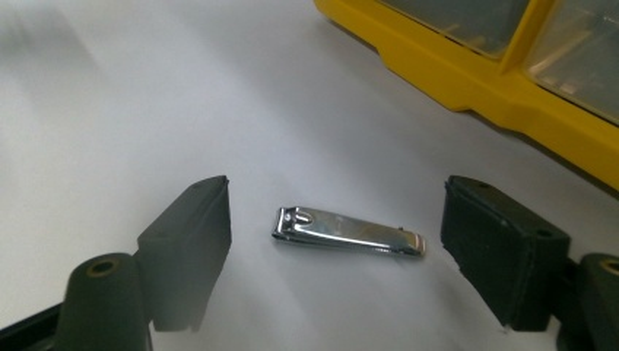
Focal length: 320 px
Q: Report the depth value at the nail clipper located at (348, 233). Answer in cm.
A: 11.9 cm
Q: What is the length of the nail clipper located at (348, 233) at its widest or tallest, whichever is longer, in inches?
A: 2.2 in
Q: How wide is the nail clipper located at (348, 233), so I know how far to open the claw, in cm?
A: 1.0 cm
